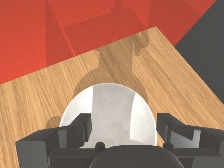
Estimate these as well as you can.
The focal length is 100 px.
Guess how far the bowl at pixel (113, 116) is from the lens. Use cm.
That's 19.3 cm.

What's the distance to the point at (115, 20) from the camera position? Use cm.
Roughly 154.0 cm from the viewpoint.

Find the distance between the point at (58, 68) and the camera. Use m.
Approximately 0.225 m.

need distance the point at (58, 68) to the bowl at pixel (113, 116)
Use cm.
My estimate is 15.8 cm.

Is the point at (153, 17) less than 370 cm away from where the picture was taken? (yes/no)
yes

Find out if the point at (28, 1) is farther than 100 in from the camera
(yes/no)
no

